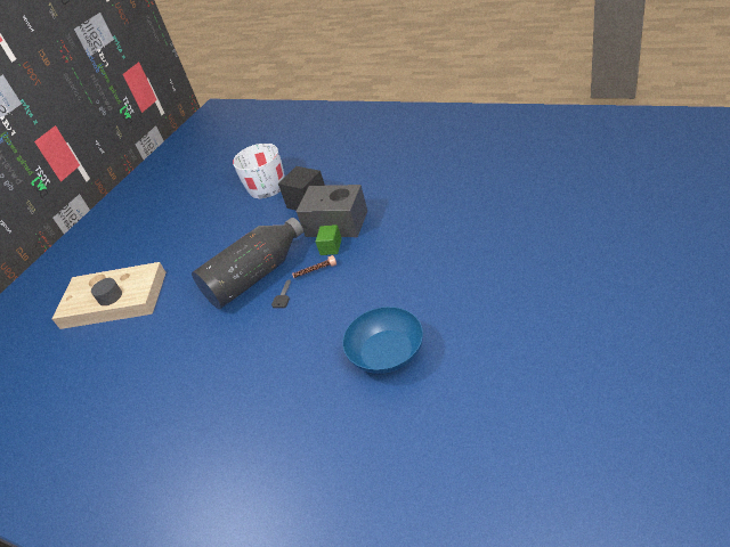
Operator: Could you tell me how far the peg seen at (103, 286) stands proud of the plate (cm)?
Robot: 2.3
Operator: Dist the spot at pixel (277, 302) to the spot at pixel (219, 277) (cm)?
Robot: 8.9
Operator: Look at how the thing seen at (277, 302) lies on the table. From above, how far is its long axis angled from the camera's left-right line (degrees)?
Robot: 78
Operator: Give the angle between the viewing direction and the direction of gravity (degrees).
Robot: 48
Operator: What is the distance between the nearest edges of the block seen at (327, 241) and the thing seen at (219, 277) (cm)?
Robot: 2.5
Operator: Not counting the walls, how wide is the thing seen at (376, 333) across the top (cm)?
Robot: 9.9
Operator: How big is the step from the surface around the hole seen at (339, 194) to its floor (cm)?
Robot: 1.8
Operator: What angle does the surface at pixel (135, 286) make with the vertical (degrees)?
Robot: 90
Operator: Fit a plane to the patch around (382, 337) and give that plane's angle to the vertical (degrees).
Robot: 89
